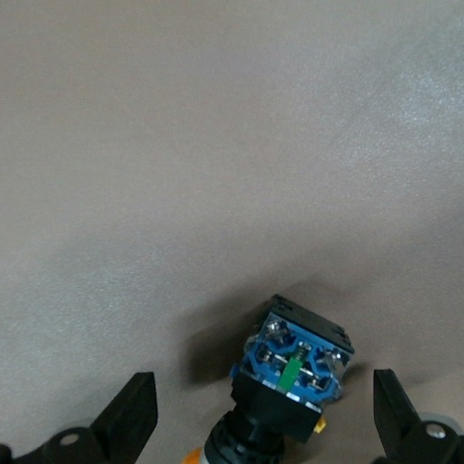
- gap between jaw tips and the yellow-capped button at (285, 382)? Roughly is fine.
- Roughly 3 centimeters.
